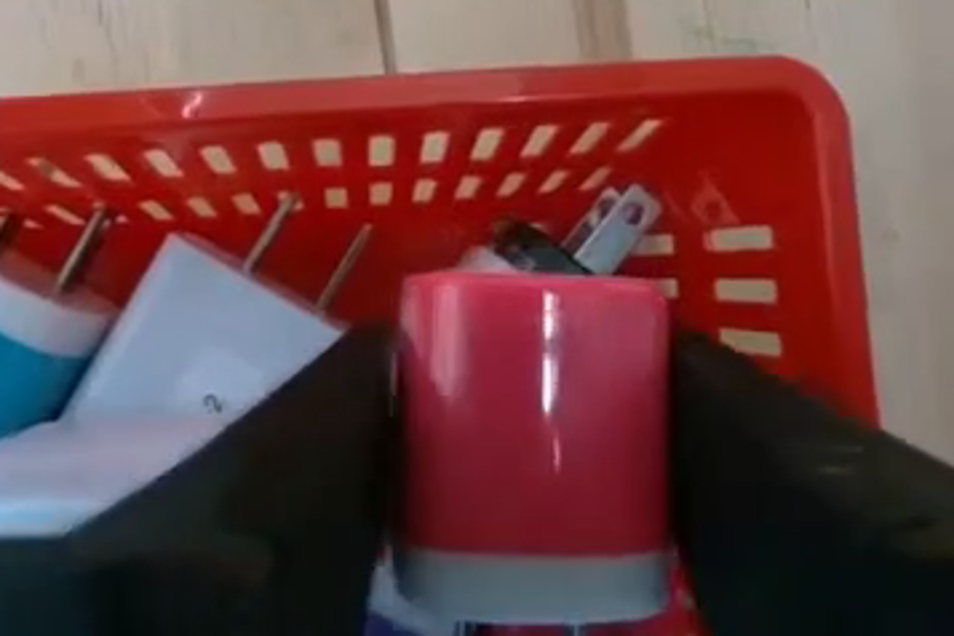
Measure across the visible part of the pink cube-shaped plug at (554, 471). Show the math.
True size ≈ 2.7 cm
Opposite edges: (403, 469), (667, 473)
Apparent size = sqrt((667 - 403)^2 + (473 - 469)^2) = 264 px
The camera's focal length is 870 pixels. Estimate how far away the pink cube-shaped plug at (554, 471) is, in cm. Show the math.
Depth = focal length * true size / apparent size = 870 * 2.7 / 264 = 8.9 cm
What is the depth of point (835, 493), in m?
0.064
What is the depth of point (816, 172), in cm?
10.1
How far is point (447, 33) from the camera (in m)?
0.156
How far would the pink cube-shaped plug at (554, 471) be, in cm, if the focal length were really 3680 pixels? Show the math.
Depth = focal length * true size / apparent size = 3680 * 2.7 / 264 = 37.6 cm
